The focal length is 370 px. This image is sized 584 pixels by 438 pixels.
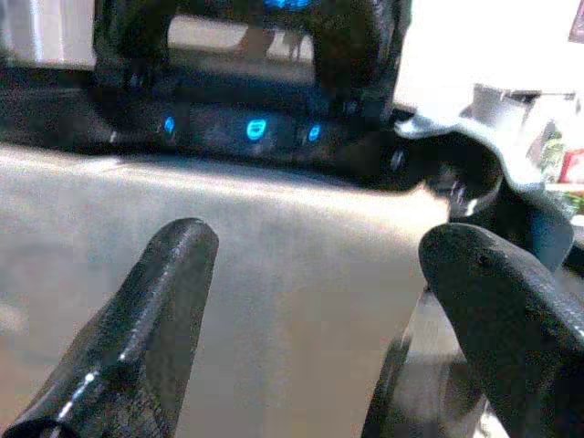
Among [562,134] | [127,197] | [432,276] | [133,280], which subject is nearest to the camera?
[133,280]

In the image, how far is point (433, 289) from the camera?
9.9 centimetres

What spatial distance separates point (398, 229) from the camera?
22.0 centimetres

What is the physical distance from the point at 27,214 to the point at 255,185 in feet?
0.45

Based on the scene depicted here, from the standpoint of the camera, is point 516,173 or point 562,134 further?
point 562,134

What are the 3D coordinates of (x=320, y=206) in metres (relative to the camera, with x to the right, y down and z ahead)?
(0.018, -0.005, 0.223)

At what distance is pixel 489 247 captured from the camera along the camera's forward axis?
0.08m

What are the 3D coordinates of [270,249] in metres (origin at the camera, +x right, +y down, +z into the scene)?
(-0.013, 0.021, 0.223)

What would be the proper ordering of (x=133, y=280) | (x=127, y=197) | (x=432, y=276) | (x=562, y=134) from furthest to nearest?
(x=562, y=134), (x=127, y=197), (x=432, y=276), (x=133, y=280)

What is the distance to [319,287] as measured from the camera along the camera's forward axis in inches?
8.93

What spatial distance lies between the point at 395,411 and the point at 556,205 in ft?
0.56

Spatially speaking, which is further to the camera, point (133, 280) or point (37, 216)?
point (37, 216)

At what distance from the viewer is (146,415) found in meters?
0.06

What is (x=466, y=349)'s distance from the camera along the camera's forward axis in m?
0.08

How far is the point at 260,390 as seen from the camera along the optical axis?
0.24 metres

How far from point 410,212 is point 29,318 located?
24.9 cm

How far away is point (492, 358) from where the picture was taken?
0.07m

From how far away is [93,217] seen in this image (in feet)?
0.72

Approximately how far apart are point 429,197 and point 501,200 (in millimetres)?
45

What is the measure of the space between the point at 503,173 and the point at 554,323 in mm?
218

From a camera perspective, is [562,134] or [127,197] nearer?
[127,197]

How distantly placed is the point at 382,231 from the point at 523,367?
0.16 metres

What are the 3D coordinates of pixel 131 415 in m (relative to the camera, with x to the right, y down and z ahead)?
(-0.025, 0.031, 0.057)
